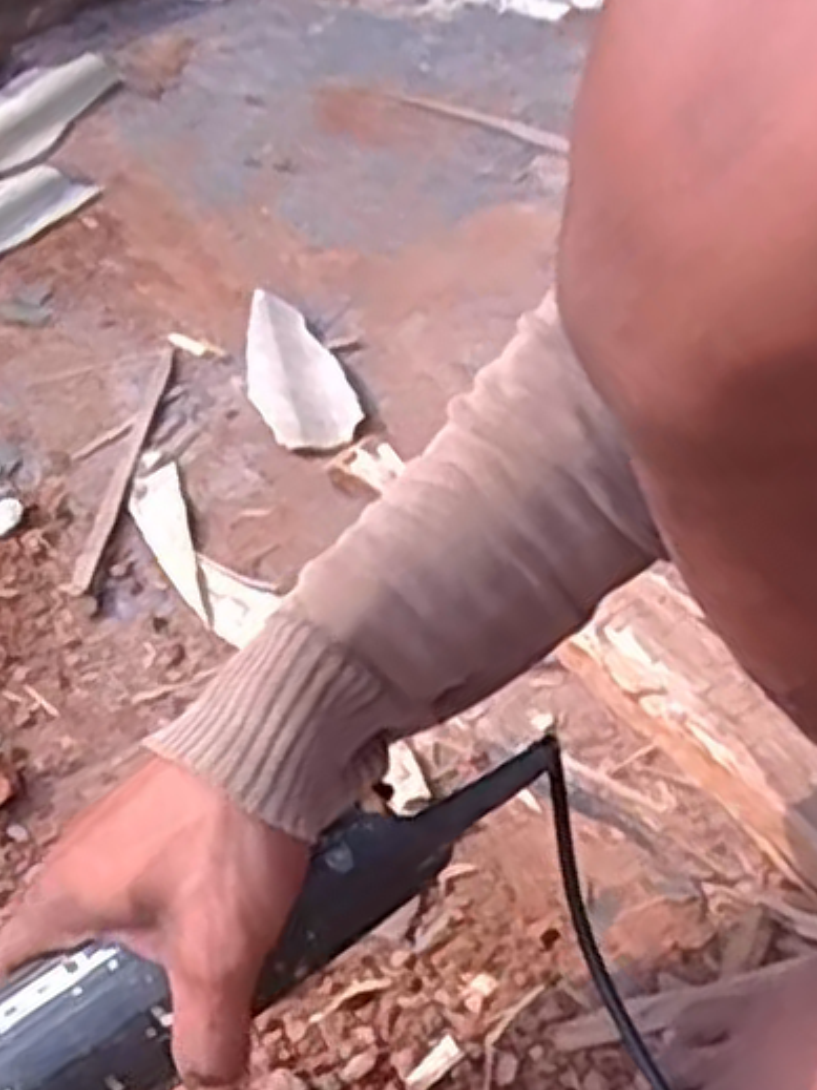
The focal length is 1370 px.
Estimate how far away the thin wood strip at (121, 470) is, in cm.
85.7
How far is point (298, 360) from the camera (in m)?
0.898
